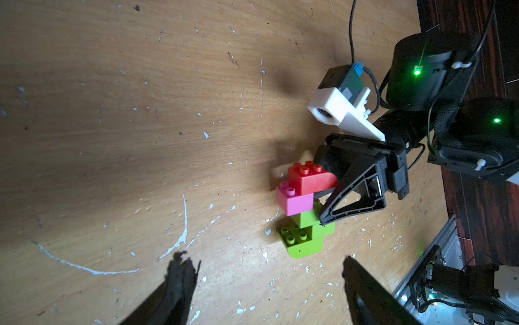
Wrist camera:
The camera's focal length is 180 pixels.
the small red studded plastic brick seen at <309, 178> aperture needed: 0.05 metres.
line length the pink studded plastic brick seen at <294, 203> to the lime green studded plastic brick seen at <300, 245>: 0.05 metres.
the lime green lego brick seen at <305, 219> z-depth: 0.21 metres.
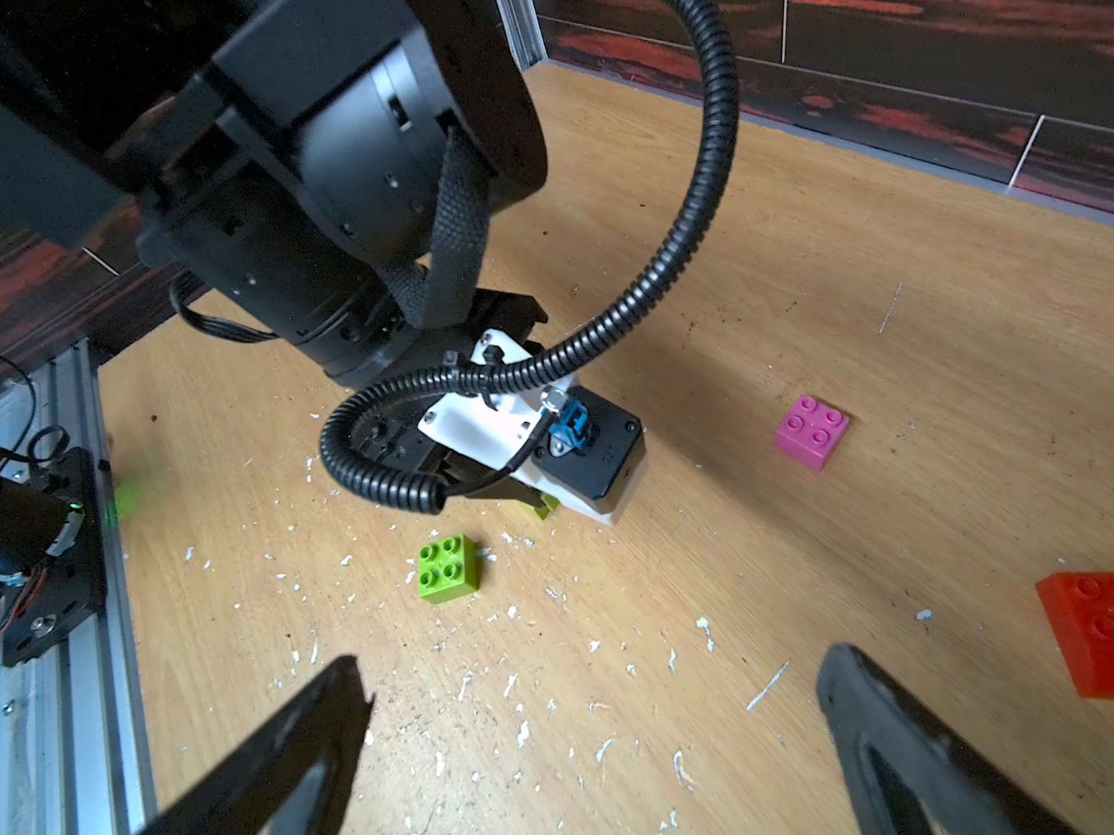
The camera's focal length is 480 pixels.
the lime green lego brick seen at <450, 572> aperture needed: 0.04 metres.
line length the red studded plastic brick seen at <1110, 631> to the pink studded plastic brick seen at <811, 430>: 0.15 metres.
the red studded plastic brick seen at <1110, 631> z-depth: 0.21 metres.
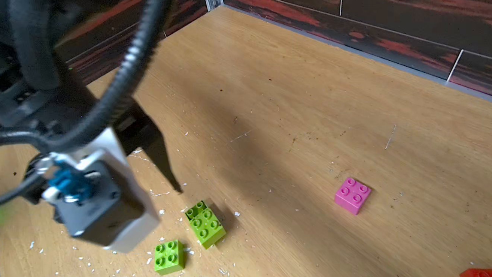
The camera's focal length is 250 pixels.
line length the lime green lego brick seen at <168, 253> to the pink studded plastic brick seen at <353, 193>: 0.24 metres.
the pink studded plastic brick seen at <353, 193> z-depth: 0.32 metres.
